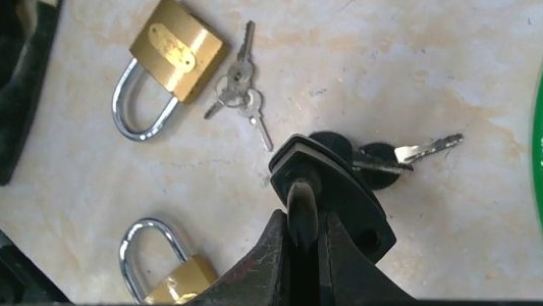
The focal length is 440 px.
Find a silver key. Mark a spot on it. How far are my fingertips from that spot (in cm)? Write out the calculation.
Where the fingertips would meet: pixel (312, 219), depth: about 14.9 cm
Silver key: pixel (409, 154), depth: about 24.5 cm
Forward = object depth - fingertip depth = 24.5 - 14.9 = 9.6 cm
Right of the fingertips: about 5.1 cm
Down from the fingertips: about -2.3 cm
Straight-line distance = sqrt(forward^2 + right^2 + down^2) = sqrt(9.6^2 + 5.1^2 + (-2.3)^2) = 11.1 cm
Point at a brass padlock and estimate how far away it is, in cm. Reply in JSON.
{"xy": [178, 50], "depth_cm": 29.5}
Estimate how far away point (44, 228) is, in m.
0.36
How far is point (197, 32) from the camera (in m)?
0.29
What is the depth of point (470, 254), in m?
0.23
